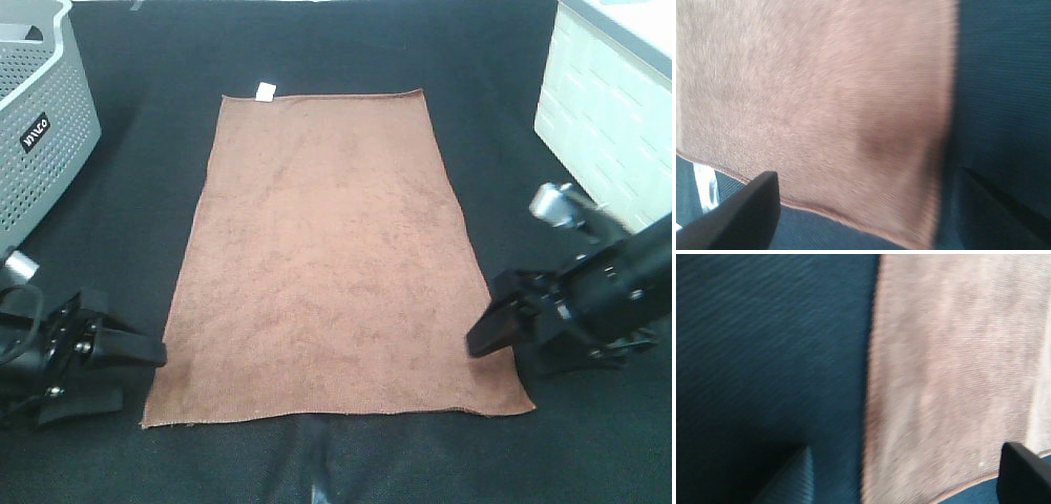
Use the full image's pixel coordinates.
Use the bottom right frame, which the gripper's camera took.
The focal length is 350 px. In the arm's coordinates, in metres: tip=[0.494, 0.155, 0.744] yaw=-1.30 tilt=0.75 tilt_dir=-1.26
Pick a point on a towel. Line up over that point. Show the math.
Towel: at (977, 363)
Spot straight below the gripper: (866, 446)
Error right in the image ≈ 0.077 m
Error up in the image ≈ 0.017 m
Image right, in the arm's axes = (cos(yaw), sin(yaw)) = (cos(-1.30), sin(-1.30)) = (0.267, -0.964)
Image up, in the arm's axes = (-sin(yaw), cos(yaw)) = (0.964, 0.267)
Move = error right × image right + error up × image up = 0.077 × (0.267, -0.964) + 0.017 × (0.964, 0.267) = (0.037, -0.070) m
Target = tip + move = (0.494, 0.155) + (0.037, -0.070) = (0.531, 0.085) m
Distance to move = √(0.037² + (-0.070)²) = 0.079 m
Lined up to begin with (within 0.02 m)? 0.079 ≥ 0.02, so no
